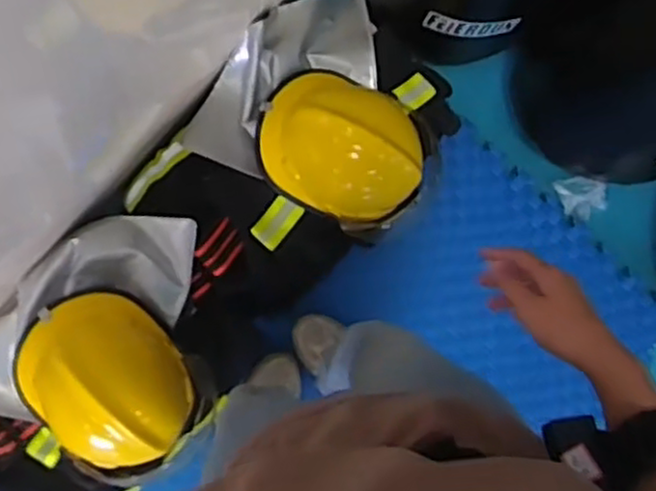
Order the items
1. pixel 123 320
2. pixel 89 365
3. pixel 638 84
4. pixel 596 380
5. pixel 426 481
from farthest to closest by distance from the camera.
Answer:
pixel 638 84
pixel 123 320
pixel 89 365
pixel 596 380
pixel 426 481

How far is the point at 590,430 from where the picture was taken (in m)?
0.501

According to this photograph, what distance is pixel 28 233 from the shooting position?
119.6 centimetres

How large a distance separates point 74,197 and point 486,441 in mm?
895

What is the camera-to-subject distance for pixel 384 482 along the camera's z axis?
377 mm

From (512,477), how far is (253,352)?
98.4 cm

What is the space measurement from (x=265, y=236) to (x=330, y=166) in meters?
0.174

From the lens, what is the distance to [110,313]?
1187mm

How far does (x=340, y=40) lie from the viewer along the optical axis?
1.347 metres

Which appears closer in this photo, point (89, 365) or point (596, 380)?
point (596, 380)

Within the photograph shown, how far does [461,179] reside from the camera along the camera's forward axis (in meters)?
1.451

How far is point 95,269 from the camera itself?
48.04 inches

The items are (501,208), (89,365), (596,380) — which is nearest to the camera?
(596,380)

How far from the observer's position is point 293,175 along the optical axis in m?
1.256

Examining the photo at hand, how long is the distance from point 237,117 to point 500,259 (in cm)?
78.4

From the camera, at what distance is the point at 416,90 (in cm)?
134.5

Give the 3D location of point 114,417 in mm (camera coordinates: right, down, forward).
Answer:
(-322, 259, 1093)

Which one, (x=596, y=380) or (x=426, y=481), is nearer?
(x=426, y=481)

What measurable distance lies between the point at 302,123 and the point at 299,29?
210 mm

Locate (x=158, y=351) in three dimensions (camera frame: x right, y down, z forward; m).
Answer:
(-0.277, 0.174, 1.187)

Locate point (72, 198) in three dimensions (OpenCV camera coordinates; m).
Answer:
(-0.425, -0.079, 1.204)

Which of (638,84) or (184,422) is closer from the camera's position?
(184,422)

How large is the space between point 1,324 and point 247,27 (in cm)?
66.0
